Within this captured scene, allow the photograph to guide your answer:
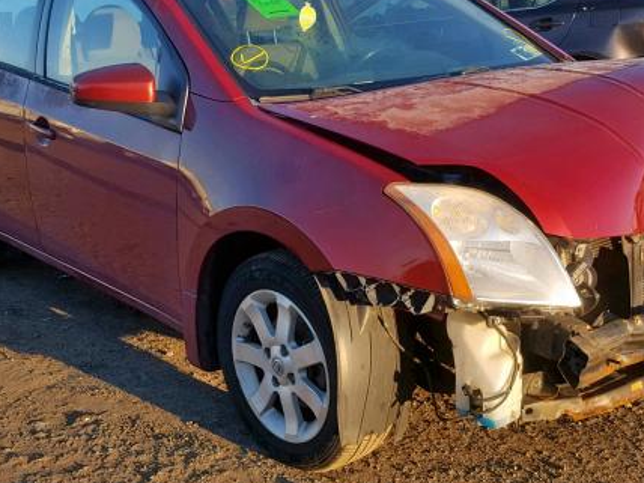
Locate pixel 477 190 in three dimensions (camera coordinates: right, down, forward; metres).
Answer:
(0.48, -0.16, 3.09)

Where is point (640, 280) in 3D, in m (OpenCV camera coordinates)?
(1.05, 0.13, 3.32)

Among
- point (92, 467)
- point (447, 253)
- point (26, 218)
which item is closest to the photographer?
point (447, 253)

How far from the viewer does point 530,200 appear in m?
3.04

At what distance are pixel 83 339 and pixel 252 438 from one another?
4.73 feet

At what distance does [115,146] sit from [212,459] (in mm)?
1313

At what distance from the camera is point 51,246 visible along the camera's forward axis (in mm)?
4783

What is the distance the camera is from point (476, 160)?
308cm

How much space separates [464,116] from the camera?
3325mm

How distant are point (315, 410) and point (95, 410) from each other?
113 centimetres

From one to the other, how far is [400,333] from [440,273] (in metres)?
0.43

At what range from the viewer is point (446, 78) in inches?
157

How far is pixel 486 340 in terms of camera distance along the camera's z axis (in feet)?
10.1

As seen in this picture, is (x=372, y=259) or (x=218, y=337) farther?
(x=218, y=337)

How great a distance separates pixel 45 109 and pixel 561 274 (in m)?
2.58

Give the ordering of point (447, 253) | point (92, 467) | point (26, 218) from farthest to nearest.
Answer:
point (26, 218) → point (92, 467) → point (447, 253)

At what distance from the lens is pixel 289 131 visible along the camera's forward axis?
338 centimetres

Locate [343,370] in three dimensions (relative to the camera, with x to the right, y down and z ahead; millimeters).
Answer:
(70, 413, 3217)

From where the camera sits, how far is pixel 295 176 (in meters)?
3.29

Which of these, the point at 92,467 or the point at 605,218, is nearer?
the point at 605,218

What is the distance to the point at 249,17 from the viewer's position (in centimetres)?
403

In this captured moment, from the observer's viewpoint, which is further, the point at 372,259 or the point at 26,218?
the point at 26,218

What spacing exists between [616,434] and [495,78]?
1407 mm
